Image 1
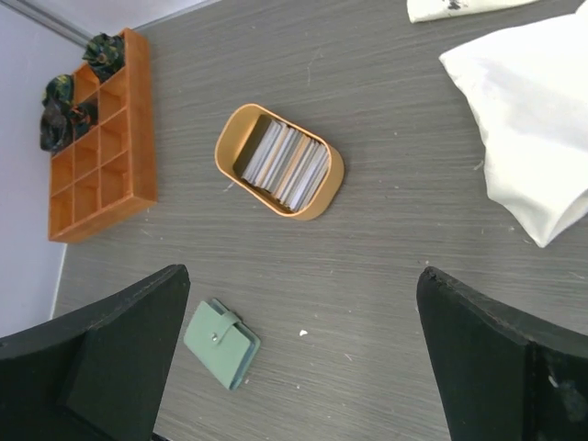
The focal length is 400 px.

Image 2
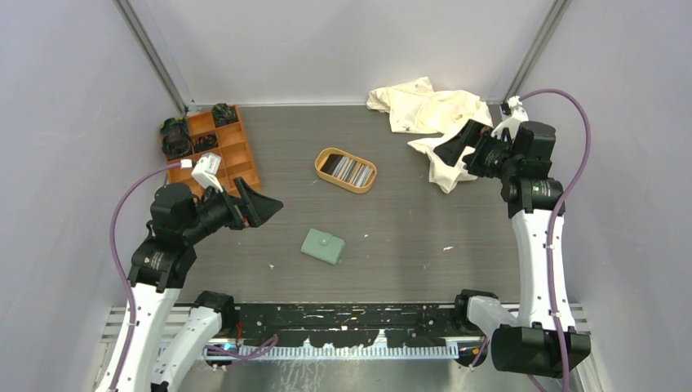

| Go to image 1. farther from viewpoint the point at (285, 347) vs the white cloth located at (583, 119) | point at (285, 347) |
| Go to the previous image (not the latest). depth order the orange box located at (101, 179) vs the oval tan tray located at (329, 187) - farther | orange box |
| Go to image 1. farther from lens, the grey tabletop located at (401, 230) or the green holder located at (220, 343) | green holder |
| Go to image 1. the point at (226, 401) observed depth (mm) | 523 |
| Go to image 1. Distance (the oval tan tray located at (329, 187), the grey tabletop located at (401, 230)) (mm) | 96 |
